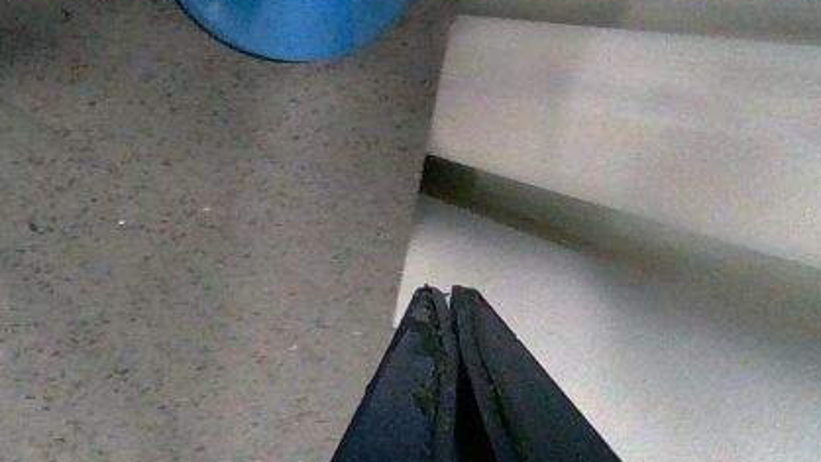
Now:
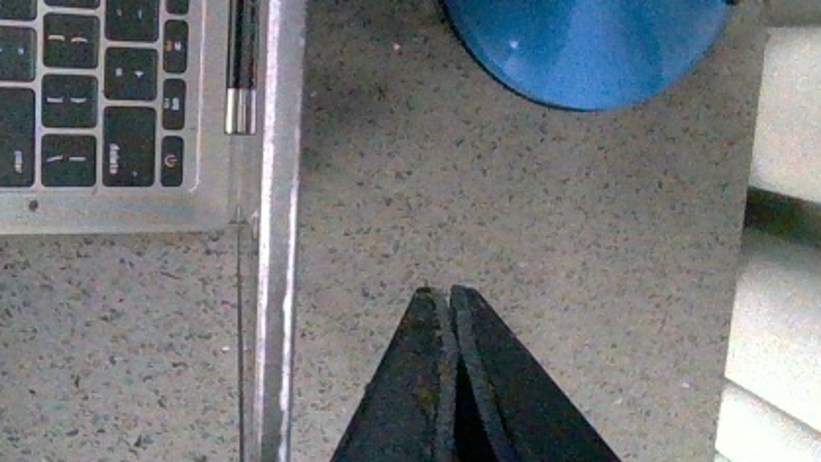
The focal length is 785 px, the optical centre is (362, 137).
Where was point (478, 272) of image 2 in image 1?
[160, 213]
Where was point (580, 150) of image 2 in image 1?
[272, 100]
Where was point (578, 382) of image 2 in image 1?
[254, 328]
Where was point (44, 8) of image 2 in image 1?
out of view
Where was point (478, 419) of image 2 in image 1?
on the gripper
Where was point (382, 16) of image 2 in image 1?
out of view
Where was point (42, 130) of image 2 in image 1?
out of view
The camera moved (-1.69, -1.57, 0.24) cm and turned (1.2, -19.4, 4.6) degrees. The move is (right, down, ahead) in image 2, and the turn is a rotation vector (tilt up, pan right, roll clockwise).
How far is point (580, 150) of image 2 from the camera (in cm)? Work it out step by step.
Same point in image 1: (272, 100)
Lens distortion: small
Without the rotation = (272, 100) rotated by (-1.2, 19.4, -4.6) degrees = (539, 113)
Shift in x = 539 − 580 = -41 px
Pixels from centre = 539 − 362 = 177 px
Depth = (focal length × move right − pixels from centre × move ahead) / shift = (785 × (-1.69) − 177 × 0.24) / (-41) = (-1326.65 − 42.48) / (-41) = -1369.13 / (-41) = 33.4 cm
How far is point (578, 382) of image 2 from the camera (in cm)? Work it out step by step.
Same point in image 1: (254, 328)
Lens distortion: small
Without the rotation = (254, 328) rotated by (-1.2, 19.4, -4.6) degrees = (539, 346)
Shift in x = 539 − 578 = -39 px
Pixels from centre = 539 − 362 = 177 px
Depth = (focal length × move right − pixels from centre × move ahead) / shift = (785 × (-1.69) − 177 × 0.24) / (-39) = (-1326.65 − 42.48) / (-39) = -1369.13 / (-39) = 35.1 cm
